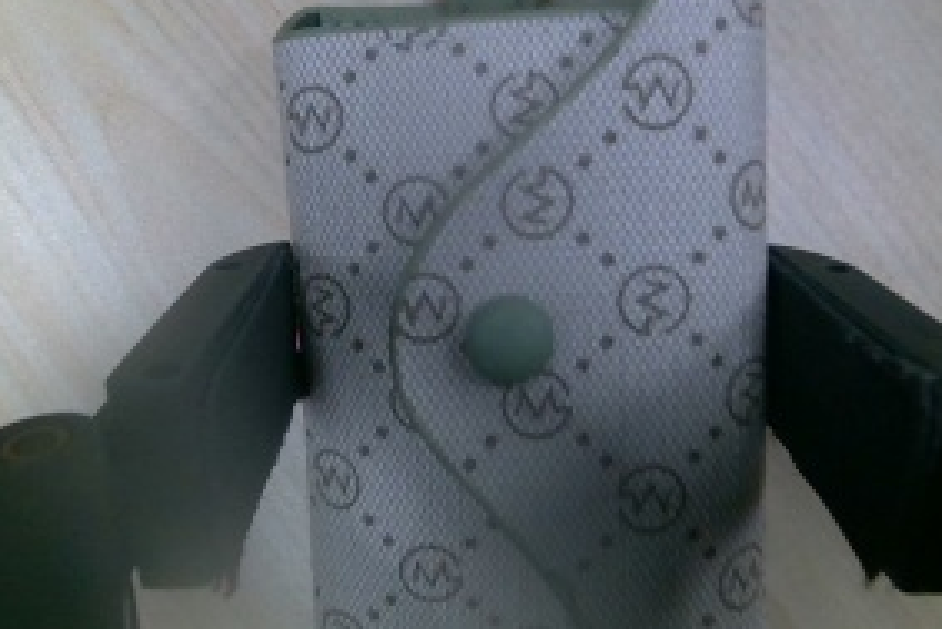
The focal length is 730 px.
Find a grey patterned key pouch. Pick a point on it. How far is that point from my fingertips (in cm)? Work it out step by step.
Where the fingertips would meet: pixel (515, 287), depth ≈ 11.2 cm
Grey patterned key pouch: pixel (524, 144), depth ≈ 8.3 cm
Forward = object depth - fingertip depth = 8.3 - 11.2 = -2.9 cm
Right of the fingertips ≈ -0.1 cm
Down from the fingertips ≈ -1.8 cm
Distance = sqrt(forward^2 + right^2 + down^2) = sqrt((-2.9)^2 + (-0.1)^2 + (-1.8)^2) = 3.4 cm
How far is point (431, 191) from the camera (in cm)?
8.9
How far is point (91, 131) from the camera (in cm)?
11.9
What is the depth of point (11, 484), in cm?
5.9
